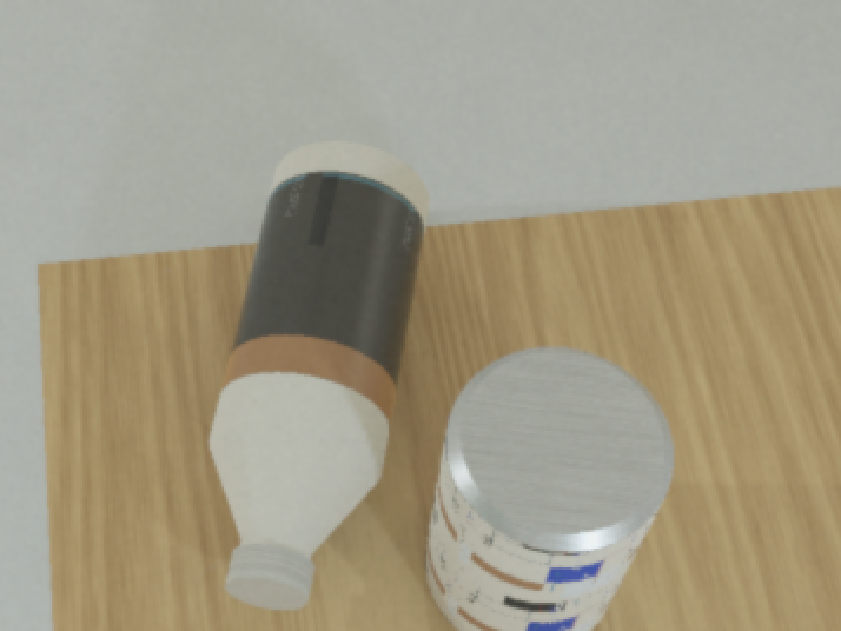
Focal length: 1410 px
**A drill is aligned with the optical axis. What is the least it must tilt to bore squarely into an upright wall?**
58°

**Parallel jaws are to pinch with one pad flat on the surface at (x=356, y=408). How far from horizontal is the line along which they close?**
50°

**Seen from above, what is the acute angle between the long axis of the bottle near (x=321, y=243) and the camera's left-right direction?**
82°

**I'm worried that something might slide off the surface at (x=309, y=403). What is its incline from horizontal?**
8°

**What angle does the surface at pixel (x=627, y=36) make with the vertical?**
90°

